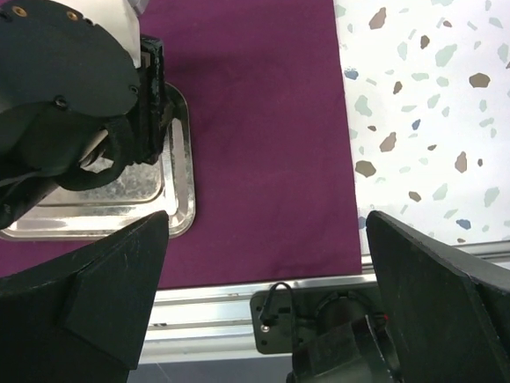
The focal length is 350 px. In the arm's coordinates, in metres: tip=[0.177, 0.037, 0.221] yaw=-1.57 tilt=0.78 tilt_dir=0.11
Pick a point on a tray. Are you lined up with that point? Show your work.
Tray: pixel (88, 215)
Where the gripper would land, going straight down: (289, 172)
Gap right in the image ≈ -0.224 m
Gap up in the image ≈ -0.051 m
Image right, in the arm's axes = (cos(yaw), sin(yaw)) = (cos(-1.57), sin(-1.57)) = (0.001, -1.000)
Image up, in the arm's axes = (-sin(yaw), cos(yaw)) = (1.000, 0.001)
Move = gap right · image right + gap up · image up = -0.224 · (0.001, -1.000) + (-0.051) · (1.000, 0.001) = (-0.051, 0.224) m
Goal = tip + move = (0.177, 0.037) + (-0.051, 0.224) = (0.126, 0.261) m
Distance to move = √((-0.051)² + 0.224²) = 0.230 m
Lined up (within 0.02 m)? 0.230 ≥ 0.02, so no
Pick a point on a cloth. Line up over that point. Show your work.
Cloth: pixel (246, 26)
Where the gripper would land, going straight down: (289, 172)
Gap right in the image ≈ -0.044 m
Gap up in the image ≈ 0.144 m
Image right, in the arm's axes = (cos(yaw), sin(yaw)) = (cos(-1.57), sin(-1.57)) = (0.001, -1.000)
Image up, in the arm's axes = (-sin(yaw), cos(yaw)) = (1.000, 0.001)
Move = gap right · image right + gap up · image up = -0.044 · (0.001, -1.000) + 0.144 · (1.000, 0.001) = (0.144, 0.044) m
Goal = tip + move = (0.177, 0.037) + (0.144, 0.044) = (0.321, 0.081) m
Distance to move = √(0.144² + 0.044²) = 0.151 m
Already lined up (within 0.02 m)? 0.151 ≥ 0.02, so no
